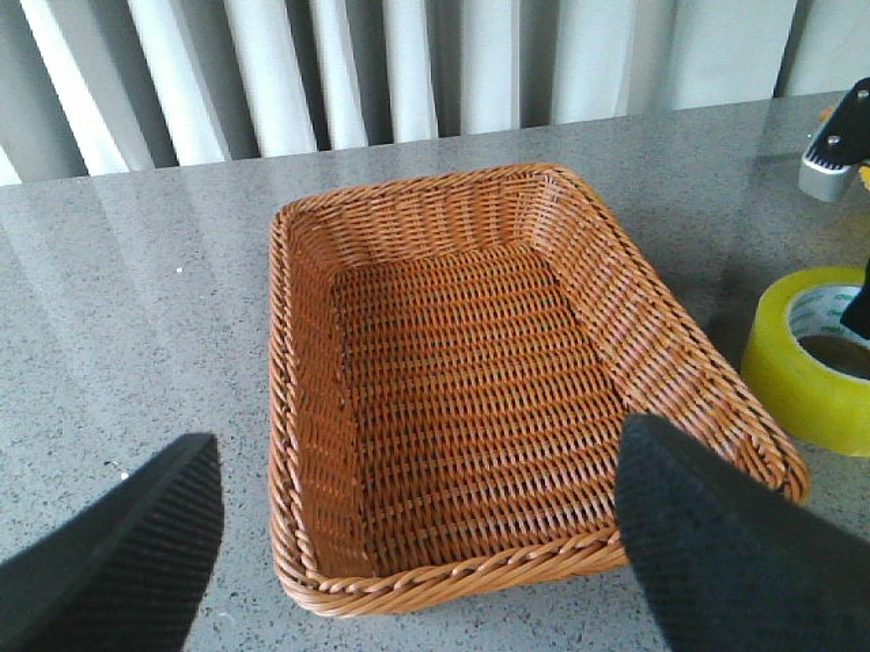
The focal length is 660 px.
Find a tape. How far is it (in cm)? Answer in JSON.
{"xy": [817, 394], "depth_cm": 37.6}
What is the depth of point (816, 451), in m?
0.39
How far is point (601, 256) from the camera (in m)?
0.46
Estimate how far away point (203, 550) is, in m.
0.10
